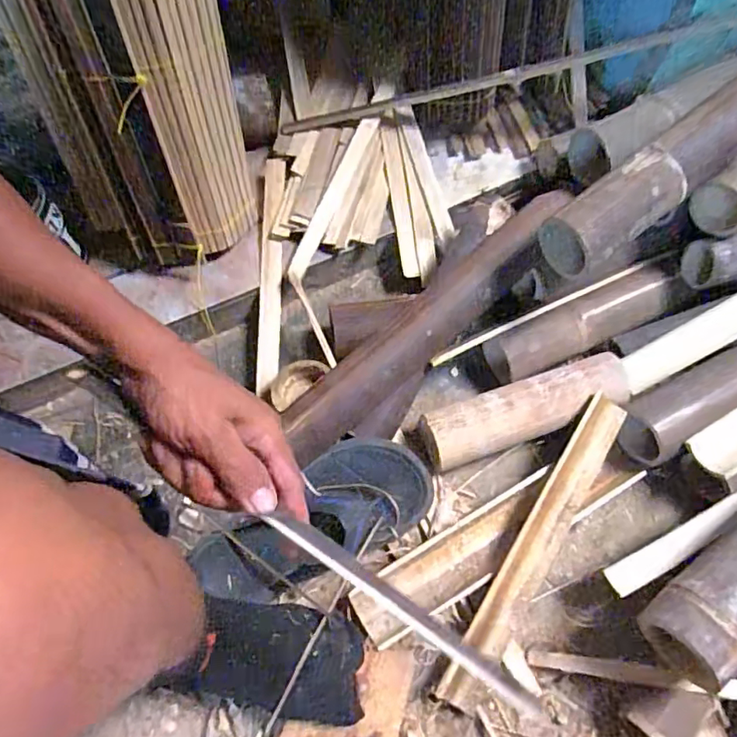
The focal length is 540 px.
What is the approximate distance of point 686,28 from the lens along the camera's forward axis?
25.95 inches

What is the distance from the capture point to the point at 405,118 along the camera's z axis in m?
0.731

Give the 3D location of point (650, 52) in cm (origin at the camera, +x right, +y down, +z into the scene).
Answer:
(34.1, -37.9, 67.0)

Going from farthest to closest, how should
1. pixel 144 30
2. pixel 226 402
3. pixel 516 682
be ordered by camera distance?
pixel 516 682, pixel 144 30, pixel 226 402

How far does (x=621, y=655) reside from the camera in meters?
0.531

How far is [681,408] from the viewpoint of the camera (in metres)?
0.610

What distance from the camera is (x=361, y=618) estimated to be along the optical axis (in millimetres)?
567

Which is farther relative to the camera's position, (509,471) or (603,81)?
(603,81)

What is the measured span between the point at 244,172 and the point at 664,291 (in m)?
0.539

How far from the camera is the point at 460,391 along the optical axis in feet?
2.261

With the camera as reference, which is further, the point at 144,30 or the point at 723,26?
the point at 723,26

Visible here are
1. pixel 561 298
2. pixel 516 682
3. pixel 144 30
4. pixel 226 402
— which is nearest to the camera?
pixel 226 402

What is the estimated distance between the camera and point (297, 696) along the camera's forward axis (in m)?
0.505

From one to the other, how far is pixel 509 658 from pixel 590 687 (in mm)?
87

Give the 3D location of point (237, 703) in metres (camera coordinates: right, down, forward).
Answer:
(-0.136, 0.350, 0.549)

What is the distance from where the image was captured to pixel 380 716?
0.512 metres

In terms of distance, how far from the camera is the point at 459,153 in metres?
0.759

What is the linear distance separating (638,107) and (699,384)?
325mm

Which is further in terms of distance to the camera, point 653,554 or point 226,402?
point 653,554

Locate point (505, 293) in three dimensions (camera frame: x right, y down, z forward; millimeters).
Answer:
(156, -84, 621)

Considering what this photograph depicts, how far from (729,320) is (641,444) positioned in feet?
0.569

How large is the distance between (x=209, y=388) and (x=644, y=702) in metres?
0.517

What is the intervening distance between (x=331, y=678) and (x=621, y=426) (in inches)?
16.28
